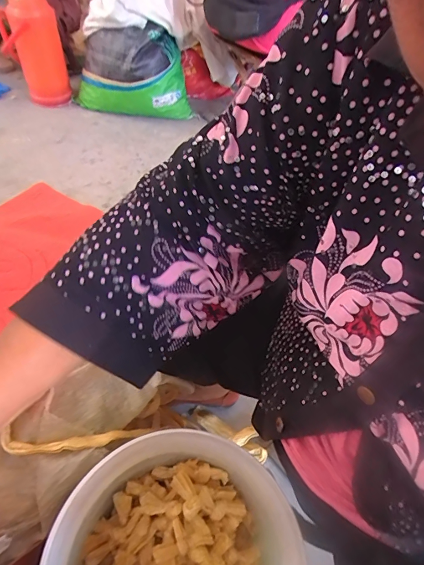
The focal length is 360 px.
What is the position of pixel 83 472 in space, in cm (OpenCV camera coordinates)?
(-16.3, 24.1, 45.8)

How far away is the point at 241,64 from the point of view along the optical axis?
4.361 ft

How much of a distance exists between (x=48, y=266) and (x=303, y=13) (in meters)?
0.500

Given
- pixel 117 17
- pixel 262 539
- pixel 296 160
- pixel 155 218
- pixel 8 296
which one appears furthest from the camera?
pixel 117 17

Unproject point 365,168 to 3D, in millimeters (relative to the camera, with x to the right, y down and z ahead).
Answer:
(85, -63, 200)

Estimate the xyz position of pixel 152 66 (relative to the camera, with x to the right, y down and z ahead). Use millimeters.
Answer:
(-193, -707, 1183)

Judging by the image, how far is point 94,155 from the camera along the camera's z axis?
3.862 ft

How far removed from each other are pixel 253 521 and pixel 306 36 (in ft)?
1.812

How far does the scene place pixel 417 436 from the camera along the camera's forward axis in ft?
0.685

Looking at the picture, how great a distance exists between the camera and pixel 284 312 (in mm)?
359

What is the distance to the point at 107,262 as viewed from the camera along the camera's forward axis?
256mm

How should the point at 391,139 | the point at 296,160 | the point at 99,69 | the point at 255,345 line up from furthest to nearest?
the point at 99,69, the point at 255,345, the point at 296,160, the point at 391,139

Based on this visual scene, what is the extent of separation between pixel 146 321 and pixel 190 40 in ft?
4.207

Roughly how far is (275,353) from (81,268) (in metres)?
0.199

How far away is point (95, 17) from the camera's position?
107.5 cm

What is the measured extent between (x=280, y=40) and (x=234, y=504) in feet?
1.692

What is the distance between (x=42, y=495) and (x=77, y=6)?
171.7 cm

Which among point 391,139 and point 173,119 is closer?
point 391,139

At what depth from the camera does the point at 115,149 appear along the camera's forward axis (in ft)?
3.894

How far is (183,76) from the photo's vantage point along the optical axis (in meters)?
1.307

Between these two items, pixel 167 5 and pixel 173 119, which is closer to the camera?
pixel 167 5

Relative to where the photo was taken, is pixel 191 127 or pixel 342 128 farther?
pixel 191 127

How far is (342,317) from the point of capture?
9.65 inches
